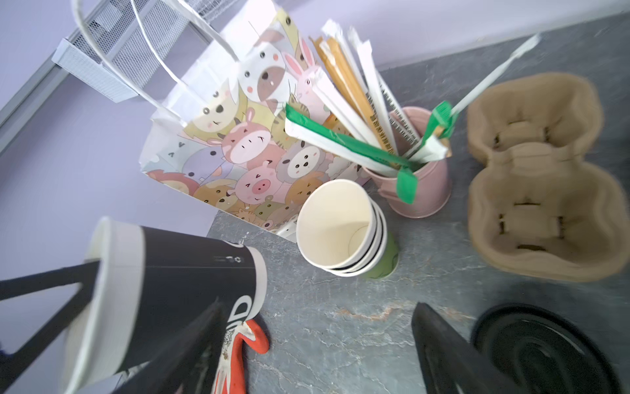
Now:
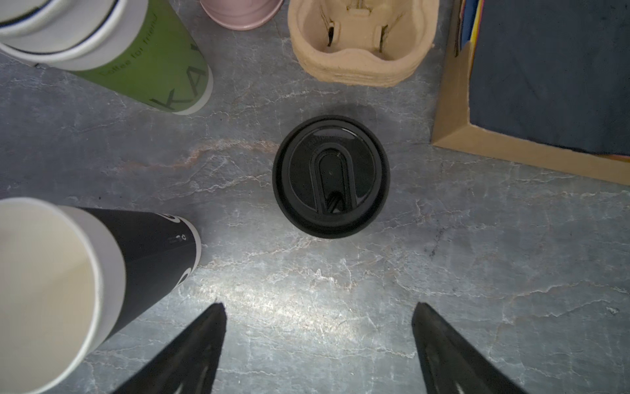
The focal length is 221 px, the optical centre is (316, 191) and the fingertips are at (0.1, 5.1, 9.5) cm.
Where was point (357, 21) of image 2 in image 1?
[528, 214]
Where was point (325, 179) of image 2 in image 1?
[532, 375]
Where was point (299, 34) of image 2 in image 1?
[481, 241]
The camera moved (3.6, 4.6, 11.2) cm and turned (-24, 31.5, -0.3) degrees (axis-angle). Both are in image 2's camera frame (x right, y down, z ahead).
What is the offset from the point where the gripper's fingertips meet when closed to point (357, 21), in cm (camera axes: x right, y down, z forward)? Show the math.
Match in image 1: (528, 214)
Lens distortion: small, but non-square pixels can throw off triangulation
Depth: about 19.7 cm
Right of the camera: about 3.7 cm
Down from the camera: about -14.1 cm
From the fingertips = (right, down, depth) - fingertips = (3.7, -14.1, 19.7) - (0.1, 5.1, 9.5) = (3.6, -19.2, 10.2) cm
Is that point where the fingertips would close? no
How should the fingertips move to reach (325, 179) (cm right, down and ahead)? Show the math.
Match in image 1: (532, 375)
Lens distortion: small, but non-square pixels can throw off triangulation
Depth: about 15.9 cm
Right of the camera = (x - centre x) * depth / focal length = (325 - 316) * 15.9 / 221 = 0.6 cm
Down from the camera = (y - centre y) * depth / focal length = (179 - 191) * 15.9 / 221 = -0.9 cm
From the fingertips = (right, down, depth) - fingertips = (0.6, -0.9, 15.9) - (0.1, 5.1, 9.5) = (0.5, -6.0, 6.4) cm
Is that point where the fingertips would close? no
